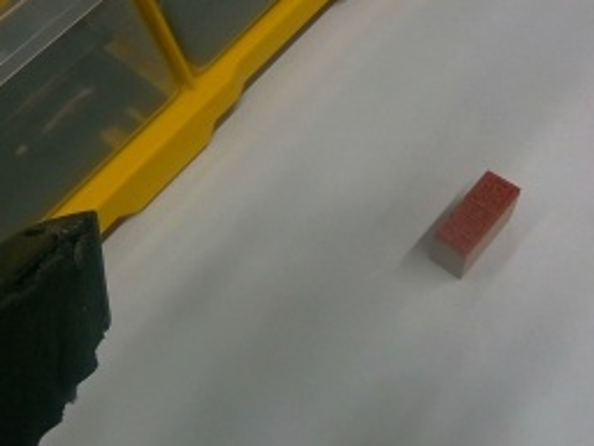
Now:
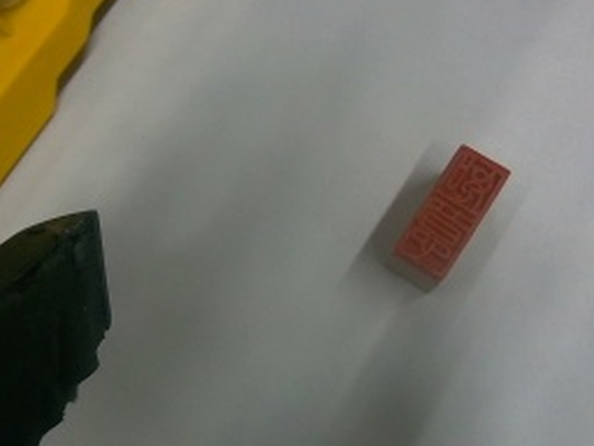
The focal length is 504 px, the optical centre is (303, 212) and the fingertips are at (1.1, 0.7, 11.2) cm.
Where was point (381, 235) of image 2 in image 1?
[427, 234]
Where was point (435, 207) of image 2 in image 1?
[465, 207]
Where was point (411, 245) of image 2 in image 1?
[447, 229]
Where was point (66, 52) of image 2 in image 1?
[224, 103]
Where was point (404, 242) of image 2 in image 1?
[442, 228]
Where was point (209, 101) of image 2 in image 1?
[313, 141]
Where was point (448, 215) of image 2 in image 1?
[475, 212]
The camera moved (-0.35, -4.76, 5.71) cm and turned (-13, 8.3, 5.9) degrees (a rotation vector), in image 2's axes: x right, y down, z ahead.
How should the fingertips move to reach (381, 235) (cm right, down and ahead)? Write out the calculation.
In image 1: (427, 234)
Lens distortion: small
Without the rotation = (427, 234) rotated by (13, -8.3, -5.9) degrees = (349, 110)
Shift in y = 110 - 235 = -125 px
Pixels from centre = 110 - 212 = -102 px
Depth = (focal length × move down - pixels from centre × move ahead) / shift = (504 × (-4.76) - (-102) × 5.71) / (-125) = (-2399.04 - (-582.42)) / (-125) = -1816.62 / (-125) = 14.5 cm
Right of the camera = (x - centre x) × depth / focal length = (381 - 303) × 14.5 / 504 = 2.2 cm
Down from the camera = (y - centre y) × depth / focal length = (235 - 212) × 14.5 / 504 = 0.7 cm
Offset = (right, down, depth) - fingertips = (2.2, 0.7, 14.5) - (1.1, 0.7, 11.2) = (1.1, 0.0, 3.3) cm
Between the fingers? no
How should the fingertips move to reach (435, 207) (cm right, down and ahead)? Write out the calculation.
In image 1: (465, 207)
Lens distortion: small
Without the rotation = (465, 207) rotated by (13, -8.3, -5.9) degrees = (384, 80)
Shift in y = 80 - 207 = -127 px
Pixels from centre = 80 - 212 = -132 px
Depth = (focal length × move down - pixels from centre × move ahead) / shift = (504 × (-4.76) - (-132) × 5.71) / (-127) = (-2399.04 - (-753.72)) / (-127) = -1645.32 / (-127) = 13.0 cm
Right of the camera = (x - centre x) × depth / focal length = (435 - 303) × 13.0 / 504 = 3.4 cm
Down from the camera = (y - centre y) × depth / focal length = (207 - 212) × 13.0 / 504 = -0.1 cm
Offset = (right, down, depth) - fingertips = (3.4, -0.1, 13.0) - (1.1, 0.7, 11.2) = (2.3, -0.8, 1.8) cm
Between the fingers? no
